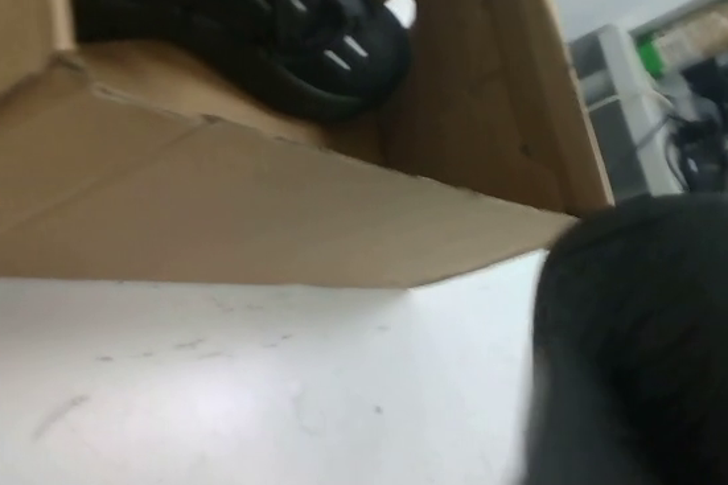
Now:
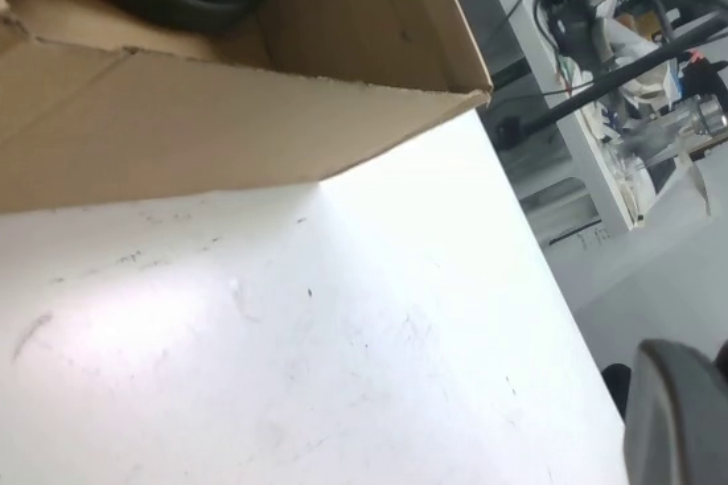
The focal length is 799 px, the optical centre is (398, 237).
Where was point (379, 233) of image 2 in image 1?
[466, 355]
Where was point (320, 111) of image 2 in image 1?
[417, 218]
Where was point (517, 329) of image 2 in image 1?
out of view
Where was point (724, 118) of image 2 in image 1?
out of view
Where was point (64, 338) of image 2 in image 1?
[96, 424]
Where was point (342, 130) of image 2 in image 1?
[440, 241]
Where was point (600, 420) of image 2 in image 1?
out of view
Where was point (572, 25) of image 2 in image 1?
[705, 166]
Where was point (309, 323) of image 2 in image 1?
[372, 445]
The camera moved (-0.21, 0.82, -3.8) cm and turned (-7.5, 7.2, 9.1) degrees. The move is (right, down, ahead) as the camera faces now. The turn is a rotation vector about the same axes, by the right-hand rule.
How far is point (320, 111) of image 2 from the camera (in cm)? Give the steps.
Match in image 1: (417, 218)
Lens distortion: small
Without the rotation = (417, 218) rotated by (7.5, -7.2, -9.1) degrees = (304, 118)
Shift in x = 304 - 320 = -16 px
Pixels from centre = 304 - 398 = -94 px
Depth = (focal length * move right - pixels from centre * move ahead) / shift = (799 * (-0.21) - (-94) * (-3.8)) / (-16) = (-167.79 - 357.2) / (-16) = -524.99 / (-16) = 32.8 cm
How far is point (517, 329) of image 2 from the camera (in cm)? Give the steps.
Match in image 1: out of view, so can't triangulate
Depth ≈ 68.5 cm
